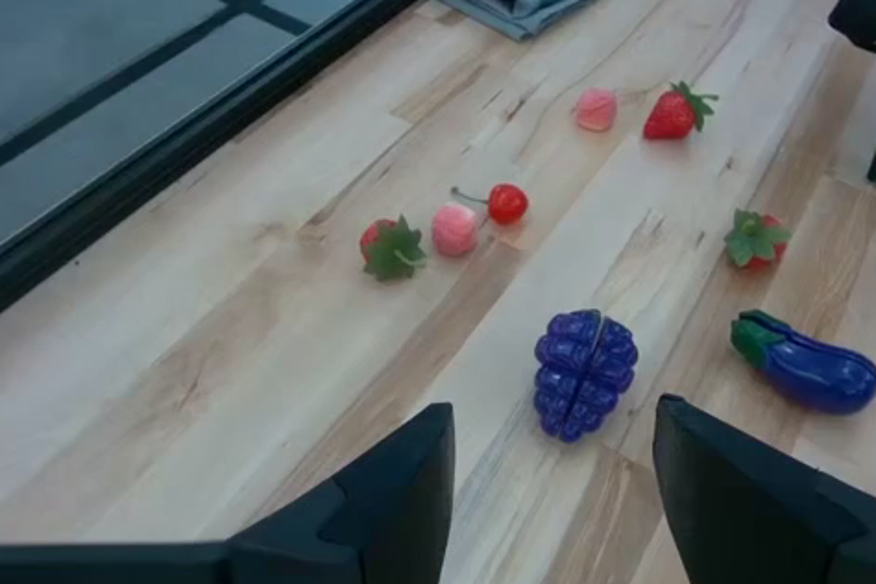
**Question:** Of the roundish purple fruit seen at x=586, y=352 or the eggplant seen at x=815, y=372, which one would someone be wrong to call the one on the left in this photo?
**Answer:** The eggplant.

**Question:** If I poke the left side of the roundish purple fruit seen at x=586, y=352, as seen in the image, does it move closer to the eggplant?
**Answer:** Yes.

